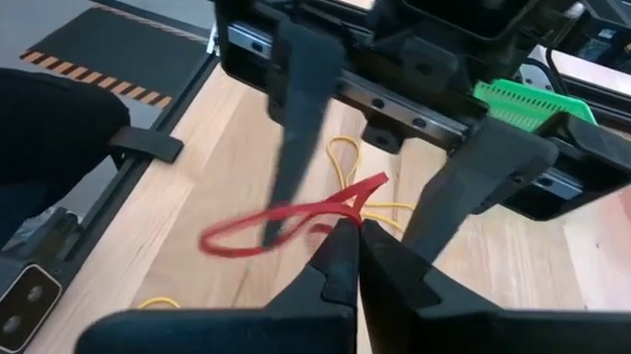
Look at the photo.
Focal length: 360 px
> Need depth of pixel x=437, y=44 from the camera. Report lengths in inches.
5 inches.
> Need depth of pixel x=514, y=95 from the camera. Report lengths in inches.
17 inches.
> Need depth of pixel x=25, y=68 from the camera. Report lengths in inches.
55 inches.
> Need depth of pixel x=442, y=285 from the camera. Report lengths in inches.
3 inches.
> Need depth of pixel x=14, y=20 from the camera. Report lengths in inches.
61 inches.
